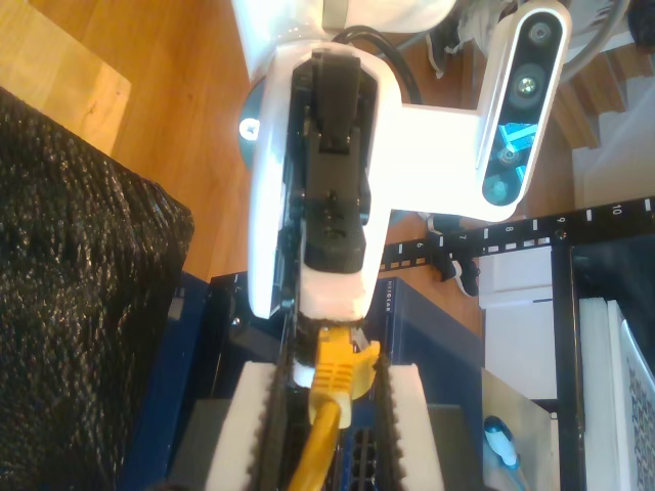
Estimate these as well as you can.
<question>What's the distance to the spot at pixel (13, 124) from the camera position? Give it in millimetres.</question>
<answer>About 529 millimetres from the camera.</answer>
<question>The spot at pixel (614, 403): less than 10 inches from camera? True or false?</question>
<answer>false</answer>
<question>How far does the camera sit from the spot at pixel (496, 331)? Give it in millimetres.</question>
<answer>Roughly 3489 millimetres.</answer>
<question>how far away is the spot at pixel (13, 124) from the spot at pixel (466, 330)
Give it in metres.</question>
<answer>About 0.505 metres.</answer>
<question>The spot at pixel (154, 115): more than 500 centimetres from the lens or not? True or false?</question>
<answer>false</answer>
